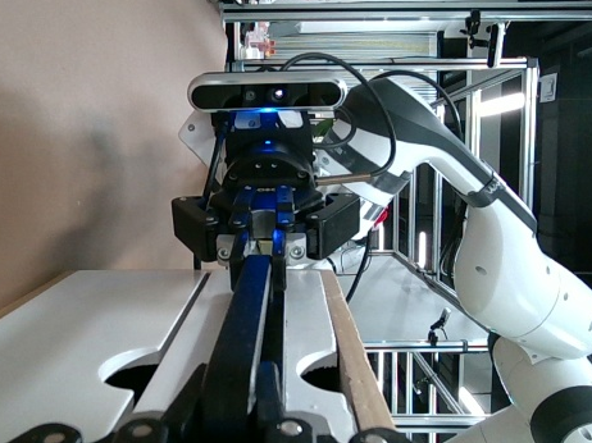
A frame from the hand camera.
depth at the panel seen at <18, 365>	22cm.
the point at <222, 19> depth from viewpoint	131cm.
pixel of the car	Not in the image.
